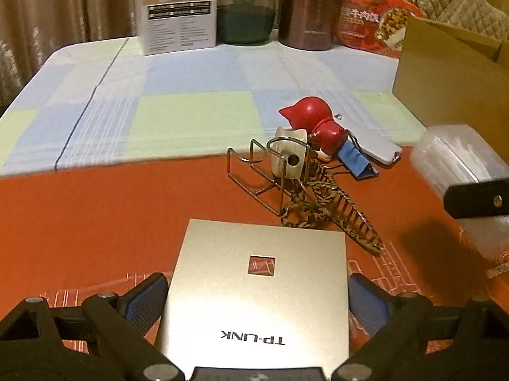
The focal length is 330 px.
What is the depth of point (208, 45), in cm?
54.8
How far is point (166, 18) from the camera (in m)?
0.482
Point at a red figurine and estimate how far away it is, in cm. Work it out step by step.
Pixel: (312, 115)
Opposite edges: (295, 104), (344, 142)
Size in pixels = sqrt((344 - 295)^2 + (142 - 104)^2) = 62 px
Physical size: about 6.2 cm
Depth = focal length * physical size / size in pixels = 330 * 6.2 / 62 = 33.0 cm
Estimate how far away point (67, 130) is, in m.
0.335
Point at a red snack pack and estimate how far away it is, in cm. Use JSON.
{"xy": [374, 21], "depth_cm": 57.9}
